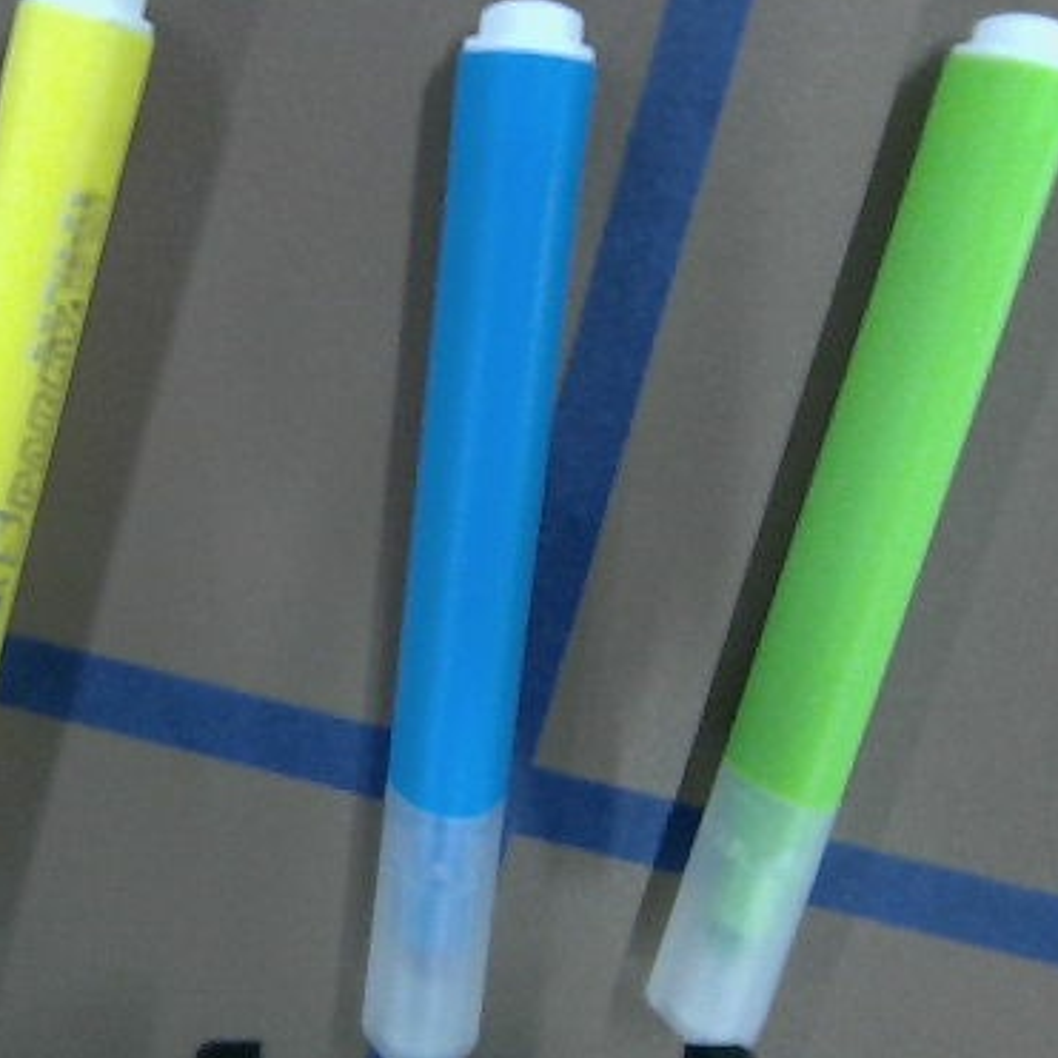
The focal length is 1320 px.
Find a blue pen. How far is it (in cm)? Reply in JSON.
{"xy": [523, 67], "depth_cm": 14.6}
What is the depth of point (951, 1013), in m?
0.183
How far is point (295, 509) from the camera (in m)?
0.170
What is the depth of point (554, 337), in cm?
15.4
